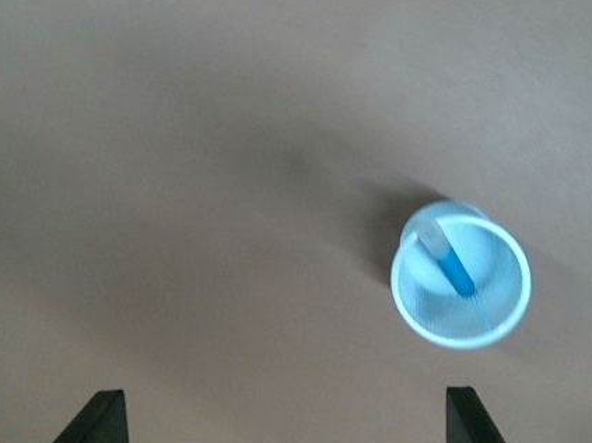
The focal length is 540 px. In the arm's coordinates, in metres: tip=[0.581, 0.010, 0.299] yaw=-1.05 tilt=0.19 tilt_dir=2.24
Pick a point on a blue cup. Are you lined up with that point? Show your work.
Blue cup: pixel (482, 263)
Where the gripper would land: (374, 218)
Offset right in the image ≈ 0.087 m
Offset up in the image ≈ -0.035 m
Image right, in the arm's axes = (cos(yaw), sin(yaw)) = (cos(-1.05), sin(-1.05)) = (0.498, -0.867)
Image up, in the arm's axes = (-sin(yaw), cos(yaw)) = (0.867, 0.498)
Move = offset right * image right + offset up * image up = 0.087 * (0.498, -0.867) + (-0.035) * (0.867, 0.498) = (0.013, -0.093) m
Target = tip + move = (0.581, 0.010) + (0.013, -0.093) = (0.594, -0.083) m
Length of the move = sqrt(0.013^2 + (-0.093)^2) = 0.094 m
Lined up (within 0.02 m)? 0.094 >= 0.02, so no
